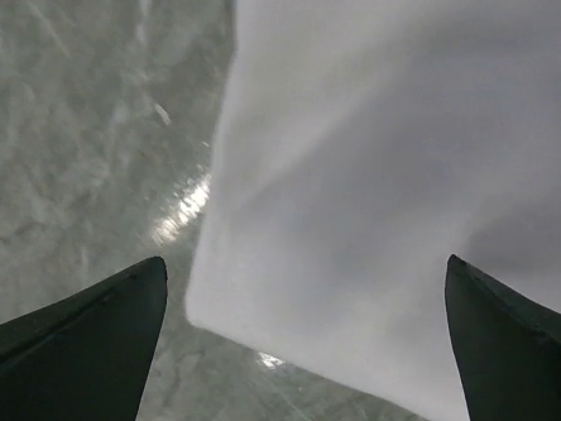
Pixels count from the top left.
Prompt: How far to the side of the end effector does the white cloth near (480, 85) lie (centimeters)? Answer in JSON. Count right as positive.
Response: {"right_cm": 5.7}

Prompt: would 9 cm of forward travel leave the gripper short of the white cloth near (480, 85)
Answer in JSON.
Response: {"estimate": false}

